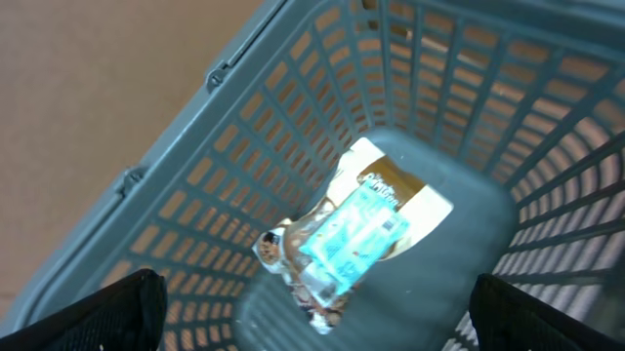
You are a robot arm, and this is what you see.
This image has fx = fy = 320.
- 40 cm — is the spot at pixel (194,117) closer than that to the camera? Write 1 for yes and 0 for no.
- 1
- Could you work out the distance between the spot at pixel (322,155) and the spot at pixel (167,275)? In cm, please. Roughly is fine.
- 22 cm.
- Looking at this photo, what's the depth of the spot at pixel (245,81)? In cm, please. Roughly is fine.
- 25 cm.
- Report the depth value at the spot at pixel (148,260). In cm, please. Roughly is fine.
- 28 cm.
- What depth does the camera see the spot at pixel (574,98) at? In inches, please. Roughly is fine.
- 9 in.
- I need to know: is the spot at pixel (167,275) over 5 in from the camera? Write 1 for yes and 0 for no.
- 1
